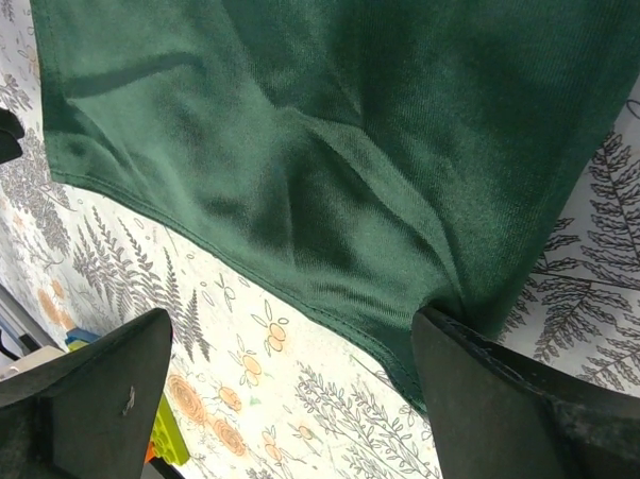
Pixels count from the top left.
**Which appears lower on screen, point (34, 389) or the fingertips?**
Point (34, 389).

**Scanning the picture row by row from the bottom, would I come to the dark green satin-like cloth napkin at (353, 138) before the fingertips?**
No.

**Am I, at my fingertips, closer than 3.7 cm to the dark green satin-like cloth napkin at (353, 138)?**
No.

